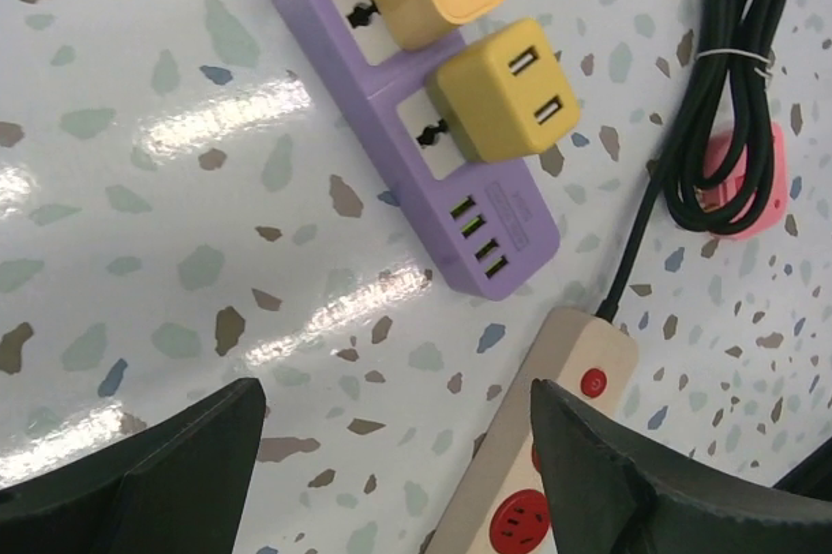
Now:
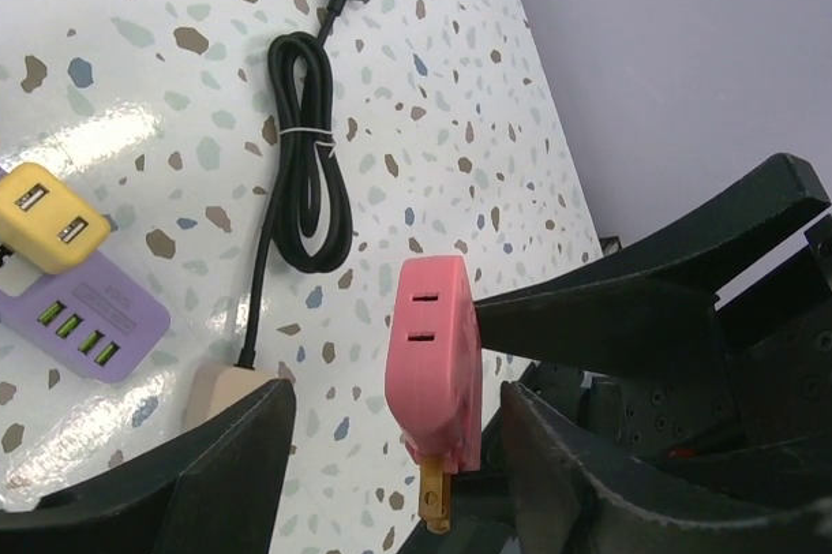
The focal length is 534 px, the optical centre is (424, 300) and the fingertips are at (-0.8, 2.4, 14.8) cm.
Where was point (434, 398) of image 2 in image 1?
out of view
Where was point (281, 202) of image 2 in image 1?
[685, 137]
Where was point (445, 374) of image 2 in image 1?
out of view
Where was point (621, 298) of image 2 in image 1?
out of view
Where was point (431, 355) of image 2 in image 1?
out of view
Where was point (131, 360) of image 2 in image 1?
[515, 280]
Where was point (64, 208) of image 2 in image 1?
[548, 81]
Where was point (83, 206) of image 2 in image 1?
[564, 84]
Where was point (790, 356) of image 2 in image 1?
out of view
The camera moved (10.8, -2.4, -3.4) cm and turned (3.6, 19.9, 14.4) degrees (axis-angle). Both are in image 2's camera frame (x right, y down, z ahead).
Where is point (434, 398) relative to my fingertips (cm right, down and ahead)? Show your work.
Match in image 1: out of view, so can't triangulate
Depth by eye: about 13.1 cm
Right of the camera = (x - centre x) * depth / focal length = (434 - 424) * 13.1 / 534 = 0.2 cm
Down from the camera = (y - centre y) * depth / focal length = (398 - 300) * 13.1 / 534 = 2.4 cm
From the fingertips = (right, down, depth) - fingertips = (0.2, 2.4, 13.1) - (-0.8, 2.4, 14.8) = (1.0, 0.0, -1.7) cm
Between the fingers? maybe
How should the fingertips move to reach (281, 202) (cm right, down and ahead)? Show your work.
Match in image 1: (685, 137)
Lens distortion: small
With the camera's turn undone = (685, 137) rotated by (-3.6, -19.9, -14.4) degrees = (442, 154)
Disparity in x = 442 - 281 = 161 px
Pixels from centre = 442 - 424 = 18 px
Depth = (focal length * move right - pixels from centre * move ahead) / disparity = (534 * 10.8 - 18 * (-3.4)) / 161 = (5767.2 - (-61.2)) / 161 = 5828.4 / 161 = 36.2 cm
Right of the camera = (x - centre x) * depth / focal length = (281 - 424) * 36.2 / 534 = -9.7 cm
Down from the camera = (y - centre y) * depth / focal length = (202 - 300) * 36.2 / 534 = -6.6 cm
From the fingertips = (right, down, depth) - fingertips = (-9.7, -6.6, 36.2) - (-0.8, 2.4, 14.8) = (-8.9, -9.0, 21.4) cm
Between the fingers? no
